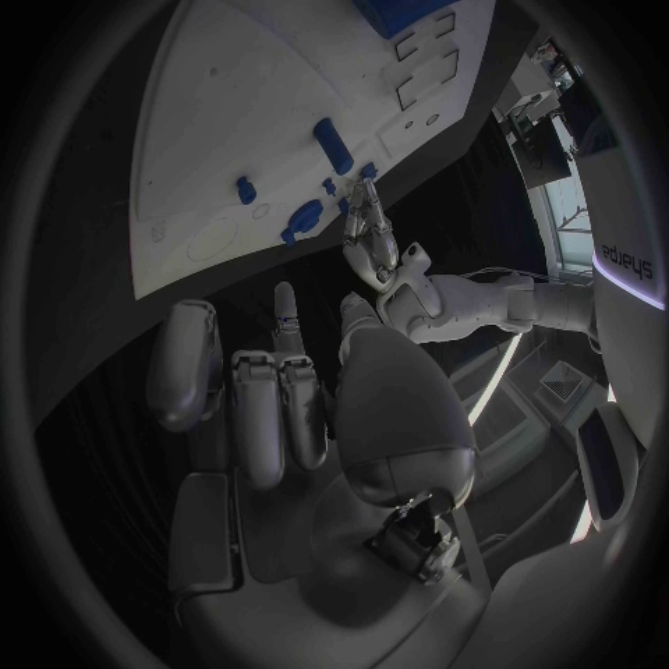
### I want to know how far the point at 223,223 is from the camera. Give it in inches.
6.4 in

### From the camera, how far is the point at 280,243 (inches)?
12.7 in

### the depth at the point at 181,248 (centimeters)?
14.2 cm

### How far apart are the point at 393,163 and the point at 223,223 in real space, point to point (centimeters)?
31.2 cm

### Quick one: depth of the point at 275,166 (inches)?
5.0 in

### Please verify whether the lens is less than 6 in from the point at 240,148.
yes

